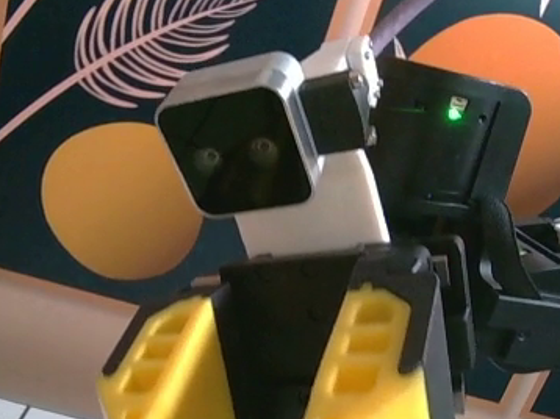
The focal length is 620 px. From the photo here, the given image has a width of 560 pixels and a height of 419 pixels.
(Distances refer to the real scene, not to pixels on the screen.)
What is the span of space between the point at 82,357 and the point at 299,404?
0.581m

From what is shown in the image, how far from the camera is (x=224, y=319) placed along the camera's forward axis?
0.199m

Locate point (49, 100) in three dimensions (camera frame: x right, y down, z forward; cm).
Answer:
(-23.8, -11.1, 65.2)

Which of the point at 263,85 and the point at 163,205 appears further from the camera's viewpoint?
the point at 163,205

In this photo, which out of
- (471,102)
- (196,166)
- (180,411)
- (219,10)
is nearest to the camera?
(180,411)

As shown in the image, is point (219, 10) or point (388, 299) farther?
point (219, 10)

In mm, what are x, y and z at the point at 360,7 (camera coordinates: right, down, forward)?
(80, -199, 638)

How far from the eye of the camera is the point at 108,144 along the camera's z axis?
66.5 centimetres

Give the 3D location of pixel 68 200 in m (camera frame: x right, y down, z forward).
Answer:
(-0.231, -0.009, 0.679)

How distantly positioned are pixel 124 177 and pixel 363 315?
1.800ft

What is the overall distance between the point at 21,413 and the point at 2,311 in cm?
13.3

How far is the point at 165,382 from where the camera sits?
162mm

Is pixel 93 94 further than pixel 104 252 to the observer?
No

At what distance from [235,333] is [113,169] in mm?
502

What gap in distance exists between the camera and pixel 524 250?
1.002ft

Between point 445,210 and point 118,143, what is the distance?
0.477 metres

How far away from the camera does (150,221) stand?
0.689m

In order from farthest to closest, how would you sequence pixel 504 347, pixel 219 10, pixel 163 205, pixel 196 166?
pixel 163 205
pixel 219 10
pixel 504 347
pixel 196 166

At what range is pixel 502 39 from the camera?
0.649m

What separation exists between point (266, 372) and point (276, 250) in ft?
0.141

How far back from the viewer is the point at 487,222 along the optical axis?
26.9cm

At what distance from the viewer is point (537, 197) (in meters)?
0.694

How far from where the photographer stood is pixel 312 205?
0.666 ft
